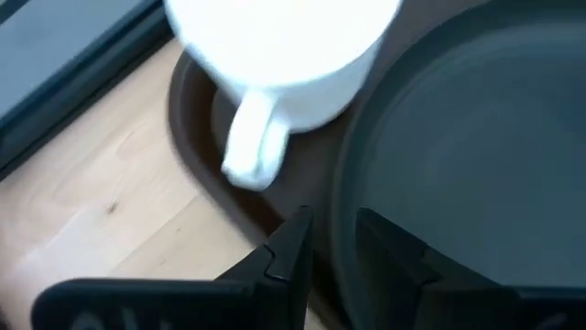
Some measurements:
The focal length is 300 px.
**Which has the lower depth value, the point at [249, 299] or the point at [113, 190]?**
point at [249, 299]

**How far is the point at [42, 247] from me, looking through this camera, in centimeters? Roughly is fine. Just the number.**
19

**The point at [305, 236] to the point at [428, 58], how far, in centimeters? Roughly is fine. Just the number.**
15

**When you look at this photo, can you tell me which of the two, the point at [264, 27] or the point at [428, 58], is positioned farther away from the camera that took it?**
point at [428, 58]

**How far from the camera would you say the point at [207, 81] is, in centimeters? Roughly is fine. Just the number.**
19

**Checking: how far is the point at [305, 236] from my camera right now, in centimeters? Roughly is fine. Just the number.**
8

